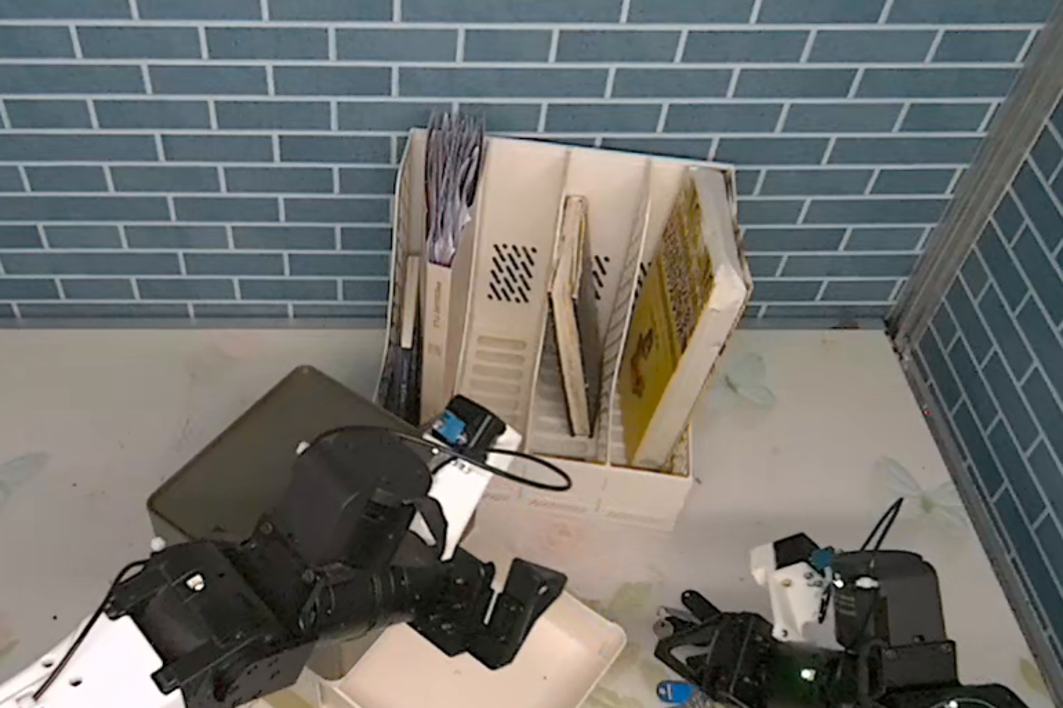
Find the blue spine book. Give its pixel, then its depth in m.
(449, 209), 0.901 m
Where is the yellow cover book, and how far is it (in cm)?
(700, 290), 91.6 cm
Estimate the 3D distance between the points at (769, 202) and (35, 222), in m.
0.83
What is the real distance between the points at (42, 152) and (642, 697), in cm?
82.4
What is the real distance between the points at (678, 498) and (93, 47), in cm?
72.8
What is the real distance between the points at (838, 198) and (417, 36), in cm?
51.4
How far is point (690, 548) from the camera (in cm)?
103.2
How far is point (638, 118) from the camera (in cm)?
104.9
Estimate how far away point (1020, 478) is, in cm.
106.4
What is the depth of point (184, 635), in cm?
48.9
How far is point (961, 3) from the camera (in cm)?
95.7
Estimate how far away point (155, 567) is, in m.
0.51
